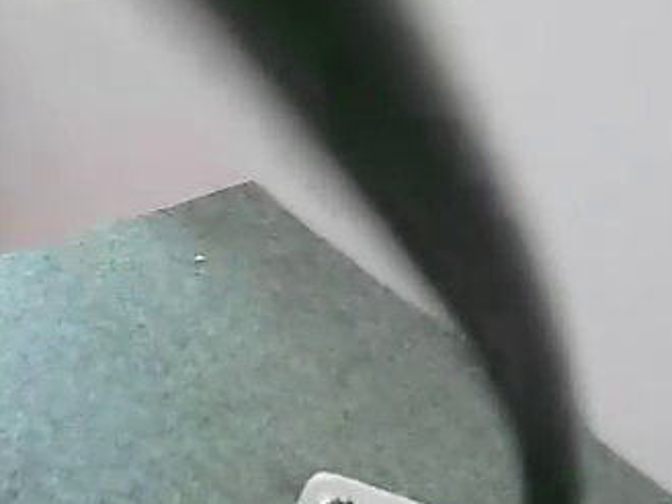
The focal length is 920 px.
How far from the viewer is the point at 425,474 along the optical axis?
567 millimetres

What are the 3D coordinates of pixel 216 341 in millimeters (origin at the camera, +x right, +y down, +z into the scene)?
(-84, 63, 660)

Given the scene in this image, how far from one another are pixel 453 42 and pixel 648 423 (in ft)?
0.911

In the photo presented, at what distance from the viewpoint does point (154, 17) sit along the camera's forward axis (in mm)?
885

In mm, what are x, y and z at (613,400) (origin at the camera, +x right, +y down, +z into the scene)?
(183, 97, 590)

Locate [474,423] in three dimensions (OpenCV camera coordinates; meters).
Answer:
(0.092, 0.115, 0.609)

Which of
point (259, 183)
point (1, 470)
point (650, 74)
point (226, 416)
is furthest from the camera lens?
point (259, 183)

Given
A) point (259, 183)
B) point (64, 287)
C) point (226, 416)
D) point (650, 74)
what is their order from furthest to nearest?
point (259, 183) → point (64, 287) → point (226, 416) → point (650, 74)

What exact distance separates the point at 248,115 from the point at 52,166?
42.7cm

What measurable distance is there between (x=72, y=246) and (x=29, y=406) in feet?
0.582

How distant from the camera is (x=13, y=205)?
4.246 ft

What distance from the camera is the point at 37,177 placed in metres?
1.204

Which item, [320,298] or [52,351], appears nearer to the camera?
[52,351]

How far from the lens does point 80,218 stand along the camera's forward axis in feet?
3.764

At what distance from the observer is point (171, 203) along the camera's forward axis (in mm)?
969

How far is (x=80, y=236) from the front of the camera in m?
0.753

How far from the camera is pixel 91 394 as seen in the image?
0.607 m

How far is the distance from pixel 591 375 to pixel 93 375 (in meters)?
0.328

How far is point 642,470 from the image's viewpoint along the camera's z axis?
58.2 cm

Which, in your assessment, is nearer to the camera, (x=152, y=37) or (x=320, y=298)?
(x=320, y=298)

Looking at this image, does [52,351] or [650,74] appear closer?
[650,74]

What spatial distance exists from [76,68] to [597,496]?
0.726m

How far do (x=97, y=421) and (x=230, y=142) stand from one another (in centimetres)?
33.6
